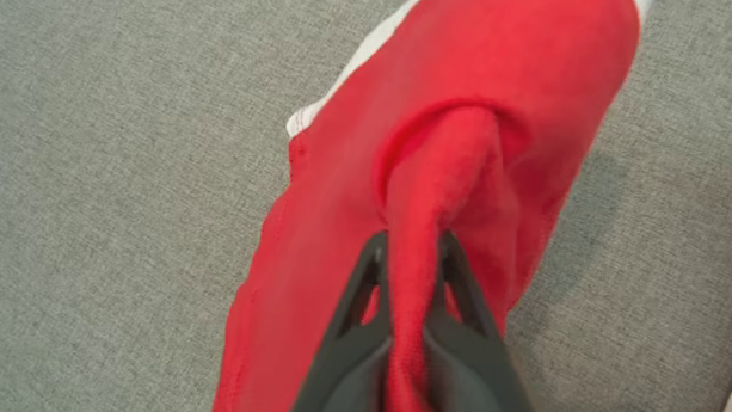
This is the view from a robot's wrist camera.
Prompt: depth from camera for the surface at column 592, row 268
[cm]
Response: roughly 19.9 cm

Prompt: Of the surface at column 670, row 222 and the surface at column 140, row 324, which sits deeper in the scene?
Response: the surface at column 140, row 324

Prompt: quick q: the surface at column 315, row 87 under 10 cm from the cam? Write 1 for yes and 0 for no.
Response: 0

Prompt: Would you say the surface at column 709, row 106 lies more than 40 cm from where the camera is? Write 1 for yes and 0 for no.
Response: 0

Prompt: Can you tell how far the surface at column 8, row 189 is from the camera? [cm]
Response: roughly 26.9 cm

